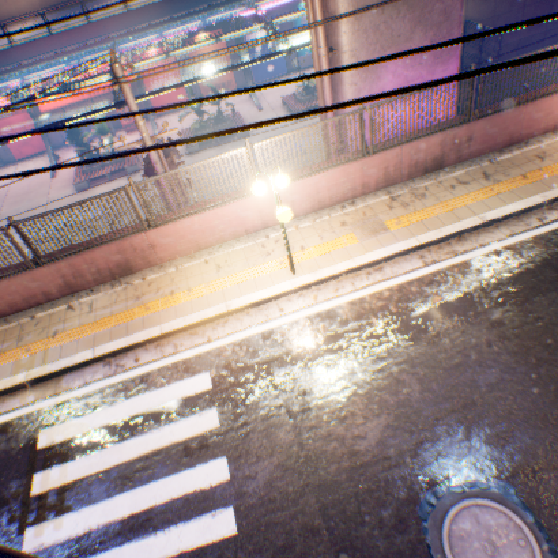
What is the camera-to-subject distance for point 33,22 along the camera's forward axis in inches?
1427

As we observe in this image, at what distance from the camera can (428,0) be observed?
9.20 m

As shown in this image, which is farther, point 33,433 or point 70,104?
point 70,104

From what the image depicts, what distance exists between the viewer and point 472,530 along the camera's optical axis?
5.99m

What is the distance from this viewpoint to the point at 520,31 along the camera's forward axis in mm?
20866

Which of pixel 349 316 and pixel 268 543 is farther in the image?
pixel 349 316

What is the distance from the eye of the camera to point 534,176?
385 inches

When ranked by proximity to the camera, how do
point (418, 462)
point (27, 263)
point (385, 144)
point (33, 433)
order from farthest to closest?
point (385, 144), point (27, 263), point (33, 433), point (418, 462)

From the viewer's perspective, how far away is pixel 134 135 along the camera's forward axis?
28805mm

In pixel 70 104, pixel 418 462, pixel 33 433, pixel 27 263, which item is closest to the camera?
pixel 418 462

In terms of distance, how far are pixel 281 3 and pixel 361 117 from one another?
2382 centimetres

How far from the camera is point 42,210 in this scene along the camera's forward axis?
79.3ft

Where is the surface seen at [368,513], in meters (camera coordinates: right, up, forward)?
(1.14, -3.03, 6.27)

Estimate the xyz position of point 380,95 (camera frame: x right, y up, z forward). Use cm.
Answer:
(62, 114, 263)

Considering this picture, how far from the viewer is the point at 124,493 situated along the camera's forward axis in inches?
273

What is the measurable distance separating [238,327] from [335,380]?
2.15m

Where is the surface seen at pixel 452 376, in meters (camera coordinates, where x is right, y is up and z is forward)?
(2.69, -1.47, 7.33)

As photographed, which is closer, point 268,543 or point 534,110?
point 268,543

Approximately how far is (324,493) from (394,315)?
3.25 m

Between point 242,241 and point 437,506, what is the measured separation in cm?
608

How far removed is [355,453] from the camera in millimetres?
6791

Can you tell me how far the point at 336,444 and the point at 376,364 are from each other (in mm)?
1495

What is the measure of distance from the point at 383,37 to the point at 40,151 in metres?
27.8
